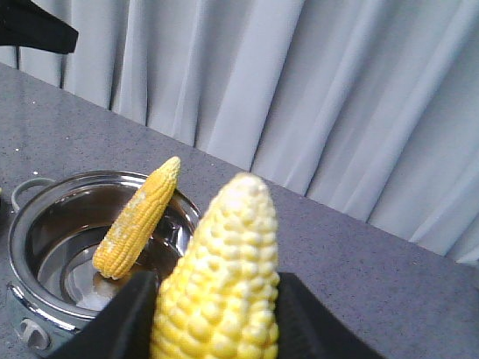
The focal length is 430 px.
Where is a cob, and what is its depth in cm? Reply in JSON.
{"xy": [214, 328], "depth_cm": 9.9}
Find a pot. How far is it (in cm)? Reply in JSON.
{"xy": [47, 306], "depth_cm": 44.8}
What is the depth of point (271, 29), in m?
0.708
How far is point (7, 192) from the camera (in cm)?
72.4
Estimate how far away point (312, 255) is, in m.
0.754
